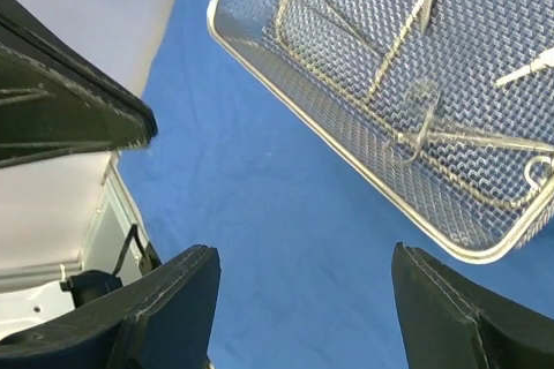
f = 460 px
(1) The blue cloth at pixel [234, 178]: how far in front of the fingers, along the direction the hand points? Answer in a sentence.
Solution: The approach depth from the fingertips to the blue cloth is about 26.0 cm.
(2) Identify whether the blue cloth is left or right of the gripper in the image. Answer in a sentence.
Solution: To reach the blue cloth, the hand has to go left.
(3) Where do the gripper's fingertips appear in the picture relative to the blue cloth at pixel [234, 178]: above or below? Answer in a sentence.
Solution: The gripper's fingertips appear below the blue cloth at pixel [234, 178] in the picture.
